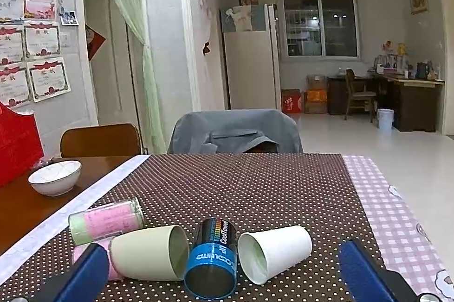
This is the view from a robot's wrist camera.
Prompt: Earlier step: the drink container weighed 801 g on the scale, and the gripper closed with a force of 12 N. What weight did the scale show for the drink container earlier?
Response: The scale showed 801 g.

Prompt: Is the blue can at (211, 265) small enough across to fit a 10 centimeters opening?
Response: yes

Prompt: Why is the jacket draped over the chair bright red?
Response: The jacket over the chair is actually grey, not red.

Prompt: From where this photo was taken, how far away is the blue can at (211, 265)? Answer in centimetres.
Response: 32.0

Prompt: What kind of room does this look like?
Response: It looks like a dining area in a home, with more furniture in the room beyond.

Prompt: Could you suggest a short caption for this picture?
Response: Cups and cans on a dining table

